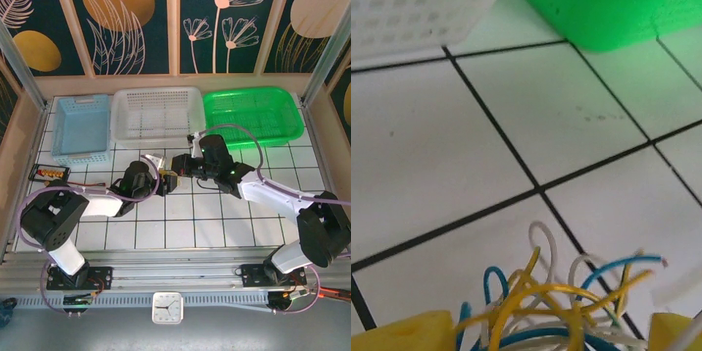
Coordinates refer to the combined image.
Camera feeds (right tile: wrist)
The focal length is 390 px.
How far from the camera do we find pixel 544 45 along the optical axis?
27.8 centimetres

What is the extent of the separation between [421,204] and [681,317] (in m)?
0.127

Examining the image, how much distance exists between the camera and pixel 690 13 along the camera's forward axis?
1.027 feet

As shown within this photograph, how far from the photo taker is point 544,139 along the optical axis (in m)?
0.228

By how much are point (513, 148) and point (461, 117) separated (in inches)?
1.29

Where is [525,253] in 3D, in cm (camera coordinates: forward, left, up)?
(18.2, 0.0, -3.7)

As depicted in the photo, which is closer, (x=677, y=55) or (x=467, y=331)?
(x=467, y=331)

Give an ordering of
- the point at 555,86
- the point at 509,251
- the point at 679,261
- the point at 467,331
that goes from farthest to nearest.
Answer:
the point at 555,86, the point at 679,261, the point at 509,251, the point at 467,331

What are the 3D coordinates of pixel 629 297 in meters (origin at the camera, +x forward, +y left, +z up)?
(0.188, -0.051, -0.061)

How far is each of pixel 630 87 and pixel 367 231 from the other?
0.686 ft

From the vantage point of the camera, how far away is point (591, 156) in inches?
9.19

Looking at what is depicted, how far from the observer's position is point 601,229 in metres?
0.206

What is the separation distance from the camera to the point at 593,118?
0.253 m

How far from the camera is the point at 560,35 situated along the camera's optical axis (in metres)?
0.292

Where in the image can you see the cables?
(536, 316)

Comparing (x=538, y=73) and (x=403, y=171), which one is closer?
(x=403, y=171)

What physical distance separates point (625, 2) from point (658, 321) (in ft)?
0.697

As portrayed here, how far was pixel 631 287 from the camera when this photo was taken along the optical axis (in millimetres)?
190
